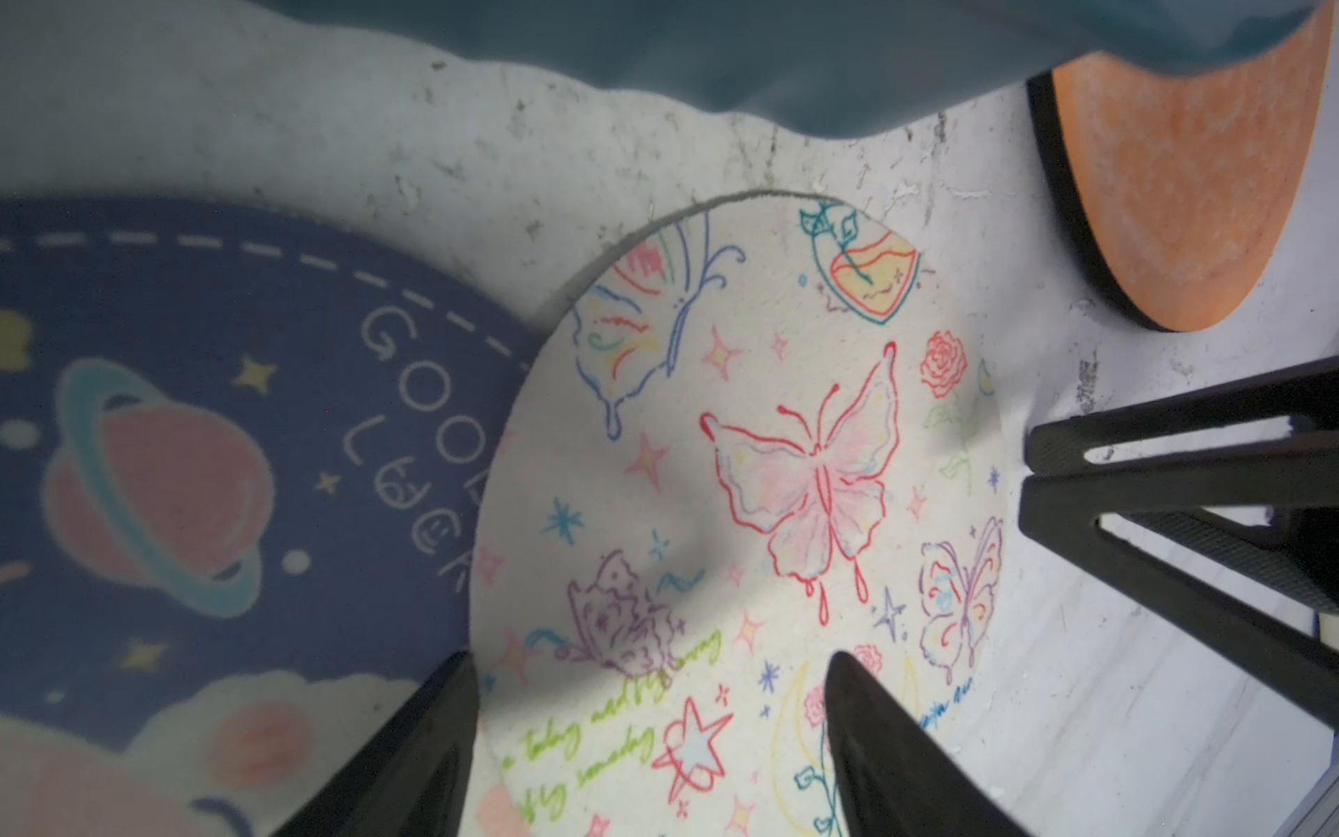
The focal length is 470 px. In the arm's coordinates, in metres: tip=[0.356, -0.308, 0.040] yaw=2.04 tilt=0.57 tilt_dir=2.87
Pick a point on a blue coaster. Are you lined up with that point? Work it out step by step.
Blue coaster: pixel (182, 434)
Going straight down, the gripper lands at: (633, 637)
Gap right in the picture ≈ -0.078 m
Gap up in the picture ≈ 0.048 m
Picture right, in the arm's axes = (cos(yaw), sin(yaw)) = (cos(2.04), sin(2.04)) = (-0.452, 0.892)
Picture up, in the arm's axes = (-sin(yaw), cos(yaw)) = (-0.892, -0.452)
Move = gap right × picture right + gap up × picture up = -0.078 × (-0.452, 0.892) + 0.048 × (-0.892, -0.452) = (-0.008, -0.091) m
New position = tip + move = (0.356, -0.308) + (-0.008, -0.091) = (0.348, -0.399) m
Distance to move = √((-0.008)² + (-0.091)²) = 0.091 m
Lined up (within 0.02 m)? 0.091 ≥ 0.02, so no
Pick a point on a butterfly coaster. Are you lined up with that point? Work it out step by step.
Butterfly coaster: pixel (761, 471)
Going straight down, the gripper lands at: (633, 637)
Gap right in the picture ≈ 0.035 m
Gap up in the picture ≈ 0.035 m
Picture right, in the arm's axes = (cos(yaw), sin(yaw)) = (cos(2.04), sin(2.04)) = (-0.452, 0.892)
Picture up, in the arm's axes = (-sin(yaw), cos(yaw)) = (-0.892, -0.452)
Move = gap right × picture right + gap up × picture up = 0.035 × (-0.452, 0.892) + 0.035 × (-0.892, -0.452) = (-0.047, 0.015) m
New position = tip + move = (0.356, -0.308) + (-0.047, 0.015) = (0.309, -0.293) m
Distance to move = √((-0.047)² + 0.015²) = 0.049 m
Lined up (within 0.02 m)? 0.049 ≥ 0.02, so no
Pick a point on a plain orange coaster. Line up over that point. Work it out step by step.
Plain orange coaster: pixel (1174, 181)
Going straight down, the gripper lands at: (633, 637)
Gap right in the picture ≈ 0.212 m
Gap up in the picture ≈ 0.126 m
Picture right, in the arm's axes = (cos(yaw), sin(yaw)) = (cos(2.04), sin(2.04)) = (-0.452, 0.892)
Picture up, in the arm's axes = (-sin(yaw), cos(yaw)) = (-0.892, -0.452)
Move = gap right × picture right + gap up × picture up = 0.212 × (-0.452, 0.892) + 0.126 × (-0.892, -0.452) = (-0.208, 0.132) m
New position = tip + move = (0.356, -0.308) + (-0.208, 0.132) = (0.148, -0.176) m
Distance to move = √((-0.208)² + 0.132²) = 0.246 m
Lined up before the move (within 0.02 m)? 0.246 ≥ 0.02, so no
